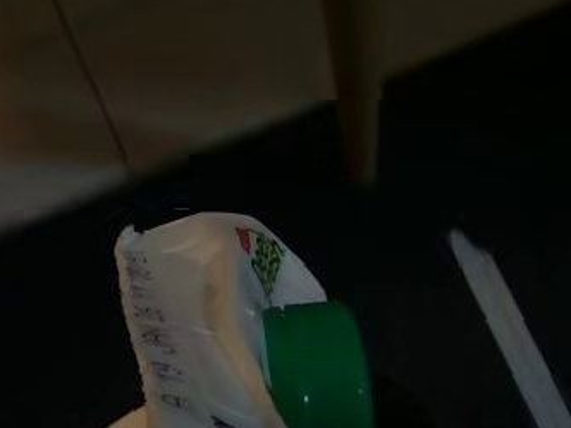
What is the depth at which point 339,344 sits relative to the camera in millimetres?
87

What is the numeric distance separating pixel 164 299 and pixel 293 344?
0.057 feet

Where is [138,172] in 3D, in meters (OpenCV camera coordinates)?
(-0.156, -0.044, 0.738)

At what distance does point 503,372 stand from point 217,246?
25.78 inches

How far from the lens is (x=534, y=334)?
2.298 ft

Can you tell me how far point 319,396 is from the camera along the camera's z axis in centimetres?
8.1

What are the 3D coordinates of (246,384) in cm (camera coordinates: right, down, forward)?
(-0.4, 1.9, 7.7)

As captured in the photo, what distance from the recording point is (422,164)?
73.8 cm

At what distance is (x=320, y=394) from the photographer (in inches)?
3.21

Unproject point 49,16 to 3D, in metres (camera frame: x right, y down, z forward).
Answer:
(-0.264, -0.221, 0.780)

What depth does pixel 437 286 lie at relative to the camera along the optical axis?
0.71 m

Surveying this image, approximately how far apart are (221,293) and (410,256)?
64.3 cm

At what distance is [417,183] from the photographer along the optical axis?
733mm

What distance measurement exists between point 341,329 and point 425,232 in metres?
0.65

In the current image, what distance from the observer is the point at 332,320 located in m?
0.09

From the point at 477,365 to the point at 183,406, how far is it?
0.67 m

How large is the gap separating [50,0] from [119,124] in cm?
16.7

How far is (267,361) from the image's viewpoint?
0.274 ft
